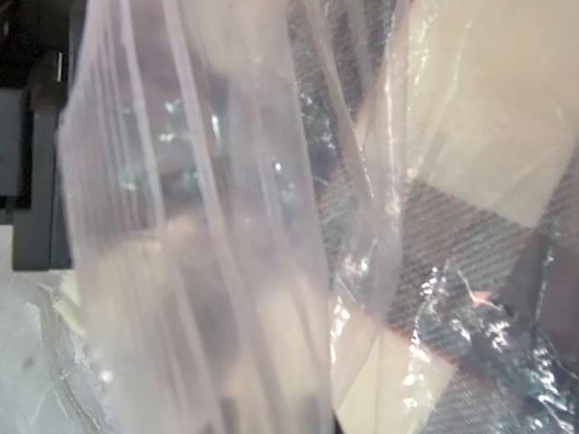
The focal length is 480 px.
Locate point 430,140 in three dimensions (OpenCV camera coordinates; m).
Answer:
(0.058, -0.031, 0.202)

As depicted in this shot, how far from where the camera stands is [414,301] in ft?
0.688

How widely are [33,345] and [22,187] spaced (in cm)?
17.5

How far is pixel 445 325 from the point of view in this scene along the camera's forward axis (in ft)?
0.680

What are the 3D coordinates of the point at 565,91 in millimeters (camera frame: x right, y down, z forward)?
(105, -46, 186)

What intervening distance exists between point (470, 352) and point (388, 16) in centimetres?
13.4

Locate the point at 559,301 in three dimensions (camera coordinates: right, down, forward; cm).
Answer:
(10.2, 2.8, 19.4)

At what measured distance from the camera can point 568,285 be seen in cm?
19.3

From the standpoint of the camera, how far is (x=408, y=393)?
215 millimetres

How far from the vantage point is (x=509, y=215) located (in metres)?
0.196

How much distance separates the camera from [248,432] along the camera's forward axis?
0.083 metres

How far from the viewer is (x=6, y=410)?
0.284m

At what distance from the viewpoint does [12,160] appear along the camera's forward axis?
128 millimetres

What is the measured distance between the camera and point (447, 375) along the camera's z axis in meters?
0.209
